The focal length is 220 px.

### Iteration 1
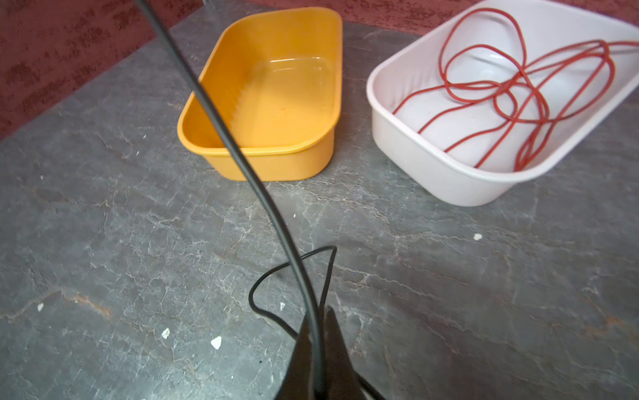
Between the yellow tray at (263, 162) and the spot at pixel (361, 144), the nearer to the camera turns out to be the yellow tray at (263, 162).
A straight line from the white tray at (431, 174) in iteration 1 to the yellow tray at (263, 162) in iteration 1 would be 151 mm long.
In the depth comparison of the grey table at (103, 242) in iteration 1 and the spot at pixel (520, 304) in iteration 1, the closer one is the spot at pixel (520, 304) in iteration 1.

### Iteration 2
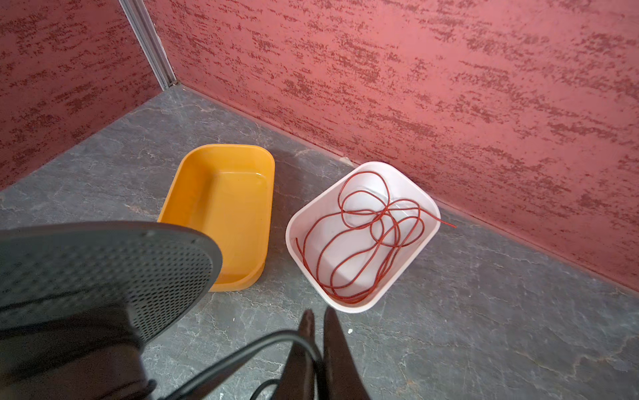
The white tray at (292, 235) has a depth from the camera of 349 mm.
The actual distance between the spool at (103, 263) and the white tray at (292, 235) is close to 262 mm.

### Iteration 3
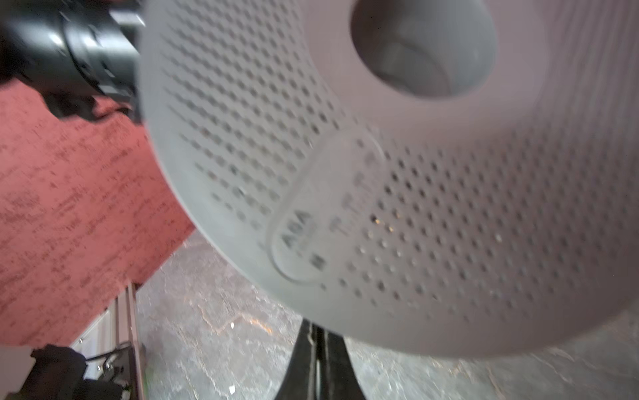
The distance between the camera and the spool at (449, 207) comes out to 65 mm.
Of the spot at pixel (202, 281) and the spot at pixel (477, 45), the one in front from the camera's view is the spot at pixel (477, 45).
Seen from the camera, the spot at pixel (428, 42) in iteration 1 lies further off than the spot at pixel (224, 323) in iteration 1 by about 54 mm.
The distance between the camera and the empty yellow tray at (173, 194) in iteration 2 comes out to 363 mm.
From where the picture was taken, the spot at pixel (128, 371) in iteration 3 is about 385 mm away.
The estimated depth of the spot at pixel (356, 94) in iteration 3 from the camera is 72 mm.
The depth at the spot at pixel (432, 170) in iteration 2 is 442 mm.
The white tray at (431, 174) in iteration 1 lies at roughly 194 mm from the camera.
